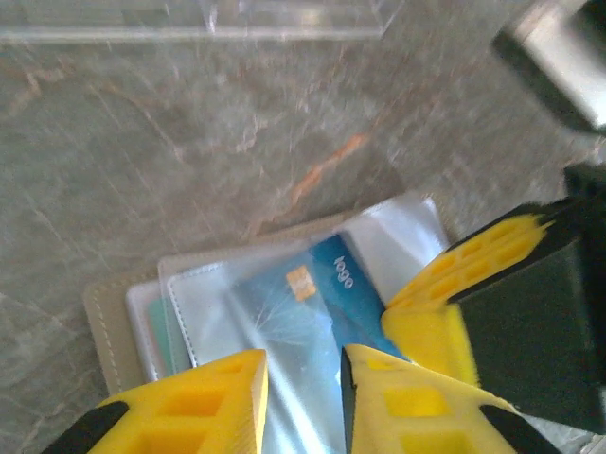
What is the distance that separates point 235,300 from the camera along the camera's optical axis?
13.0 centimetres

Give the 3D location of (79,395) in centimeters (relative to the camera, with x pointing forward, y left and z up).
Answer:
(11.4, 6.8, -5.2)

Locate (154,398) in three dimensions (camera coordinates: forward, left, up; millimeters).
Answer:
(68, 26, -31)

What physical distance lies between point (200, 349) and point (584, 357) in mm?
113

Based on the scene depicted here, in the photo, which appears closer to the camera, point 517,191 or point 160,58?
point 160,58

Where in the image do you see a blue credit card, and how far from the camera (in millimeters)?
[317,288], 138 millimeters

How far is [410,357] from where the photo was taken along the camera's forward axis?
135mm

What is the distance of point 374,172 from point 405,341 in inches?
3.24

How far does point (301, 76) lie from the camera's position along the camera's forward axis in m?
0.18

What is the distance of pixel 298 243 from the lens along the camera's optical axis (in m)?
0.15

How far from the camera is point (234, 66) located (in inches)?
6.38

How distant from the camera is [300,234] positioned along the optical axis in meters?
0.16

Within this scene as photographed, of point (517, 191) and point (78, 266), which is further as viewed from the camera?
point (517, 191)

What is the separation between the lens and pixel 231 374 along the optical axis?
0.08 metres

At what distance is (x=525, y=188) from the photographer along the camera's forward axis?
225mm

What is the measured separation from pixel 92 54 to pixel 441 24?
19.7 centimetres

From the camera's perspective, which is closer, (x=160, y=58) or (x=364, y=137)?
(x=160, y=58)

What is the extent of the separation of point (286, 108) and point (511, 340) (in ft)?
0.41
